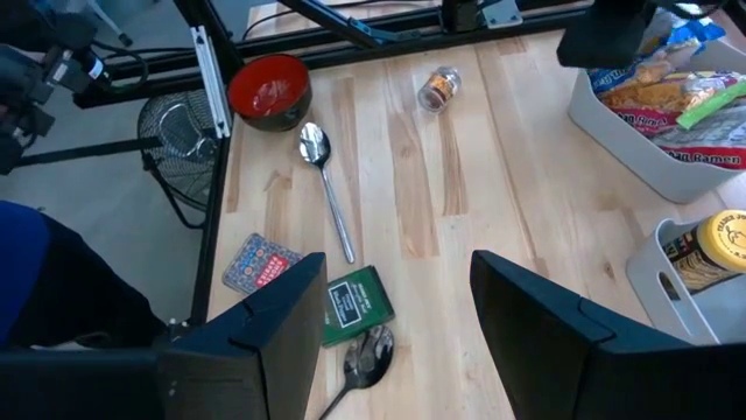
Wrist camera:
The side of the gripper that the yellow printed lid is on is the right.
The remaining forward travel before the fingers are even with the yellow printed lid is 17 cm.
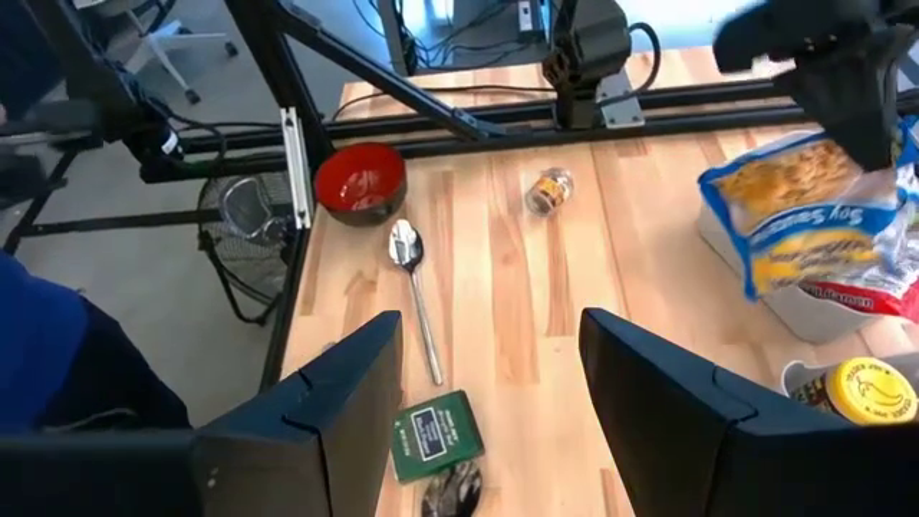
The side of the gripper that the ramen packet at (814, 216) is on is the right.
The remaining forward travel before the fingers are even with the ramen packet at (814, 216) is 29 cm.
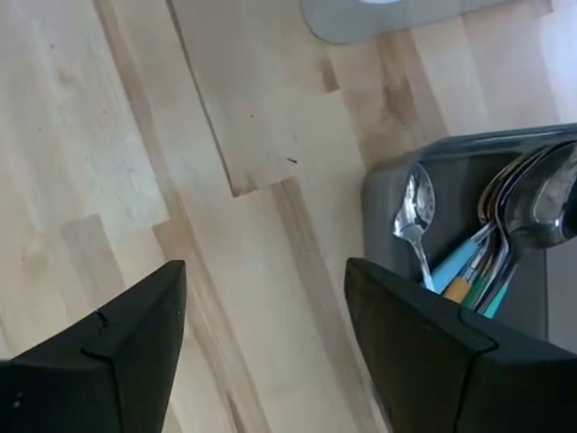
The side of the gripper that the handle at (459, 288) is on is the right.
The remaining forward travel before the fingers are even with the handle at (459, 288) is 12 cm.
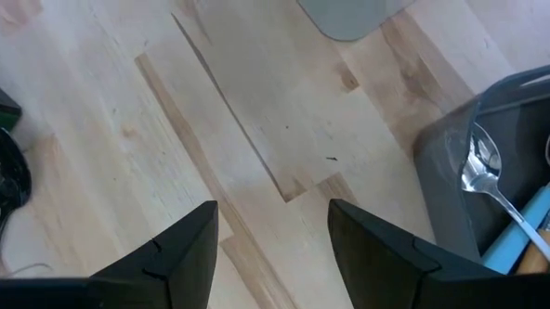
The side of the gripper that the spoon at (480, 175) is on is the right.
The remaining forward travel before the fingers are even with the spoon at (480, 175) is 7 cm.
